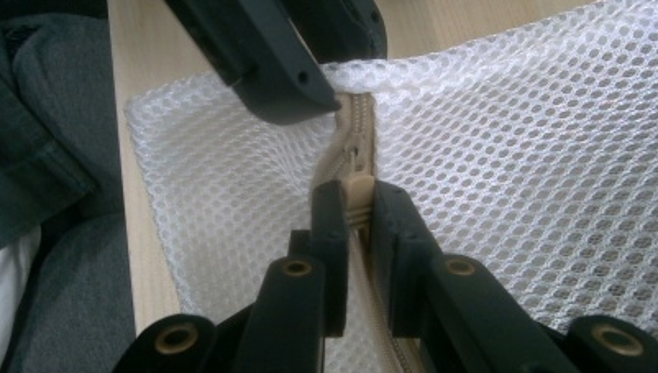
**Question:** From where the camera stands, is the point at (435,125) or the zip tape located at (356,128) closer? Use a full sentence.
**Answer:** Looking at the point at (435,125) and the zip tape located at (356,128), what sits nearer the lens is the zip tape located at (356,128).

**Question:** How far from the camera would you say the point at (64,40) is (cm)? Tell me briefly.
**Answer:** The point at (64,40) is at a depth of 25.2 cm.

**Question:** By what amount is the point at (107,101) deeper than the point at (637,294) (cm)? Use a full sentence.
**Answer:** The front-to-back separation from the point at (637,294) back to the point at (107,101) is 12.4 cm.

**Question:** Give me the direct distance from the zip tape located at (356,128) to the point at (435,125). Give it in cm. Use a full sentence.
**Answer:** The segment joining the zip tape located at (356,128) and the point at (435,125) has a length of 5.8 cm.

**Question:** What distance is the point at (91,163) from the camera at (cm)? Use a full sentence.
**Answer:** The estimated depth of the point at (91,163) from the camera is 25.3 cm.

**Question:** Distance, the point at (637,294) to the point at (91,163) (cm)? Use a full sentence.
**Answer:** As the crow flies, the point at (637,294) to the point at (91,163) is 31.0 cm.

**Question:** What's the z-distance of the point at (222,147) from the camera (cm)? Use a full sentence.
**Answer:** Looking through the camera, the point at (222,147) is about 14.2 cm away.

